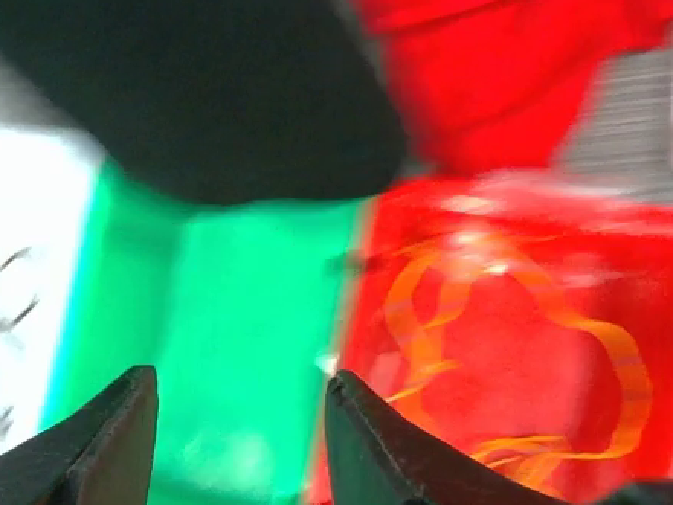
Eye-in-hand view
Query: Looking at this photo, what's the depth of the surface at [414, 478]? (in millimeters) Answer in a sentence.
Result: The surface at [414, 478] is at a depth of 84 millimeters.
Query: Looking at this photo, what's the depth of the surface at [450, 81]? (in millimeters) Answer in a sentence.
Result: The surface at [450, 81] is at a depth of 322 millimeters.
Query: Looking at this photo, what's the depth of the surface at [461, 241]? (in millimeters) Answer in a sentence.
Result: The surface at [461, 241] is at a depth of 280 millimeters.
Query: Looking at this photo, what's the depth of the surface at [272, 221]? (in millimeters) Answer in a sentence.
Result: The surface at [272, 221] is at a depth of 333 millimeters.
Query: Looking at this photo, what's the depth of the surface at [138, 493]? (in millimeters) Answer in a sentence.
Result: The surface at [138, 493] is at a depth of 113 millimeters.
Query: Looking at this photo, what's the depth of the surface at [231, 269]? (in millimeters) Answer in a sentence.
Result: The surface at [231, 269] is at a depth of 333 millimeters.
